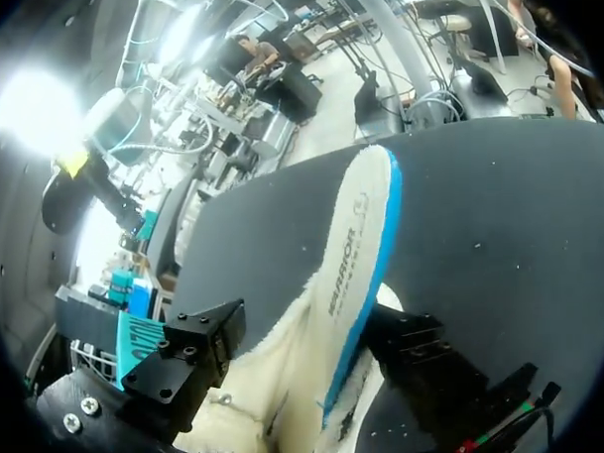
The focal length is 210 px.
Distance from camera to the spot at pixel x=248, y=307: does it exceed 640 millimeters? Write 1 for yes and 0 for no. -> 0
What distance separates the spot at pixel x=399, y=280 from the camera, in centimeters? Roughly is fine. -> 15 centimeters
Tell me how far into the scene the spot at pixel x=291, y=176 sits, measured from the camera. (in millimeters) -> 316 millimeters
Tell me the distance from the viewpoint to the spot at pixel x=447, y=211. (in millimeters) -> 140 millimeters
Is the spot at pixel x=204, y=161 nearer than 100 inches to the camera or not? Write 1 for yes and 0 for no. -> 0
